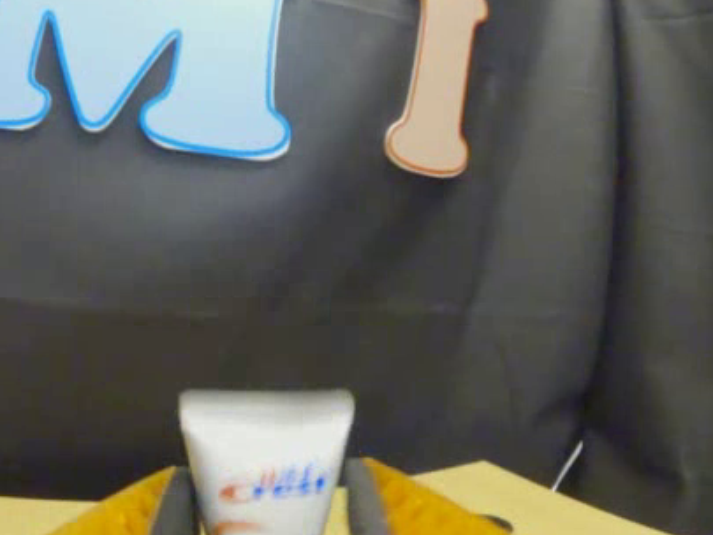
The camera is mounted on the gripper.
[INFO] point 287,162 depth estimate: 69 cm
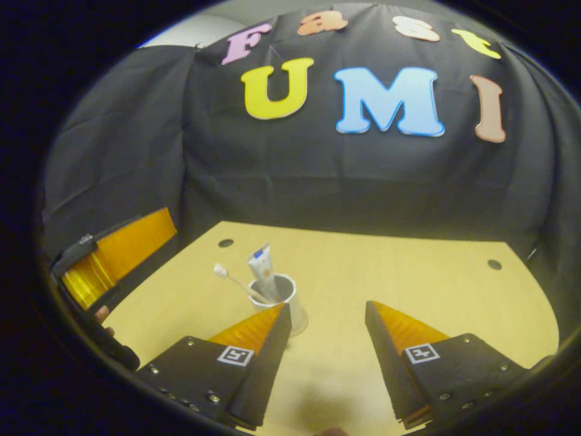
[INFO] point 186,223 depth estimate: 97 cm
